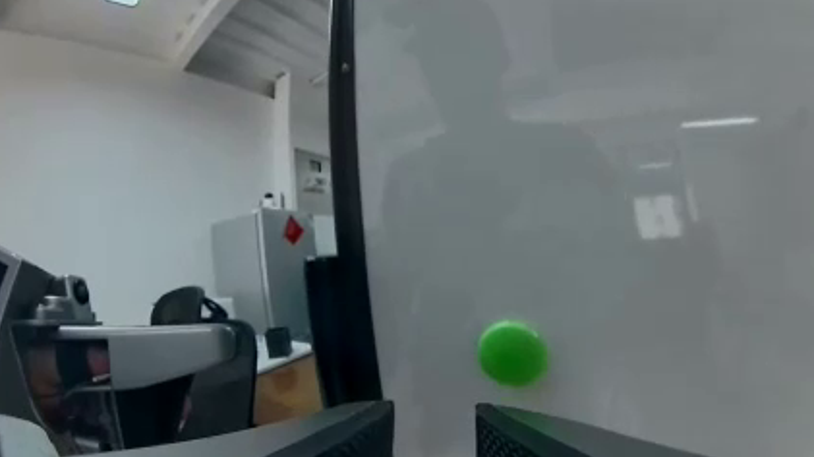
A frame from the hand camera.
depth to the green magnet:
5 inches.
